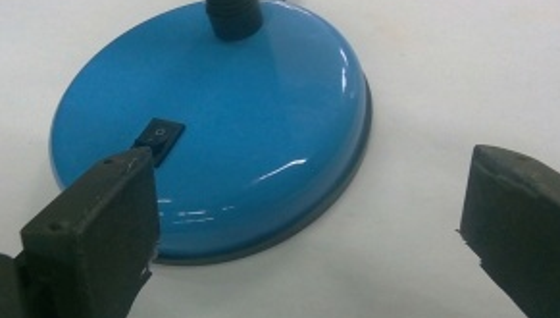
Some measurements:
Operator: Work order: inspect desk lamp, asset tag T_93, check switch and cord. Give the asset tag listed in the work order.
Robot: The asset tag is T_93.
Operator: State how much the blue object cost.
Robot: Can't tell from the photo.
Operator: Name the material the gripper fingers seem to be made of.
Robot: Dark plastic or rubber, it seems.
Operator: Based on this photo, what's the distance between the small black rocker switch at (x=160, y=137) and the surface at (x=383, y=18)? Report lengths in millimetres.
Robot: approx. 139 mm
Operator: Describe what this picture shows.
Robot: A glossy blue round base with a black switch and a dark stem sits on a white surface, with two dark gripper fingers in the foreground.
